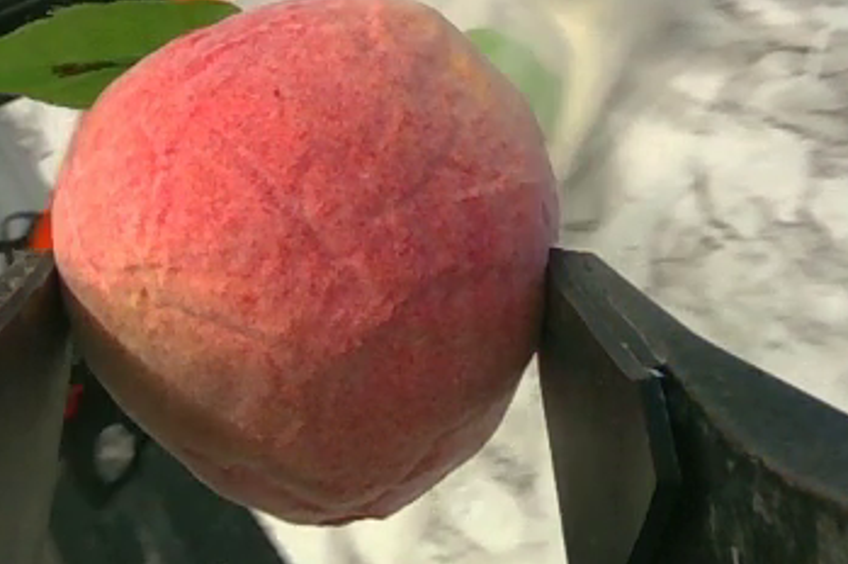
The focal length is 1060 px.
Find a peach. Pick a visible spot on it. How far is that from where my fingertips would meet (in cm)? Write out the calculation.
Where the fingertips would meet: at (314, 268), depth ≈ 14.9 cm
Peach: at (307, 185), depth ≈ 12.1 cm
Ahead = object depth - fingertip depth = 12.1 - 14.9 = -2.8 cm
Right of the fingertips ≈ 0.1 cm
Down from the fingertips ≈ -1.3 cm
Straight-line distance = √(ahead² + right² + down²) = √((-2.8)² + 0.1² + (-1.3)²) = 3.1 cm
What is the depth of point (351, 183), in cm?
12.2
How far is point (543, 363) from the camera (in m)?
0.140
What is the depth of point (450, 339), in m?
0.125
